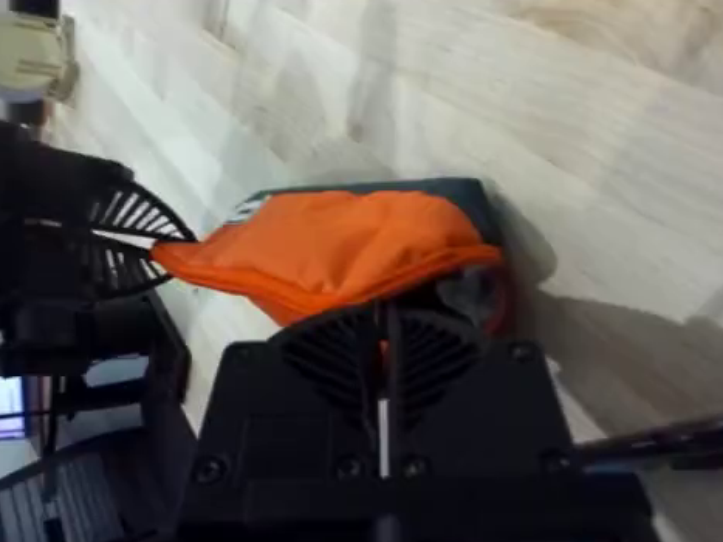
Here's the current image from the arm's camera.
the bag at <341, 248> observed depth: 21cm
range to the spot at pixel <141, 68>: 62cm
camera depth of the spot at pixel <291, 82>: 38cm
sensor-to-spot at pixel <169, 488> distance: 189cm
the spot at pixel <279, 237> depth from viewpoint: 25cm
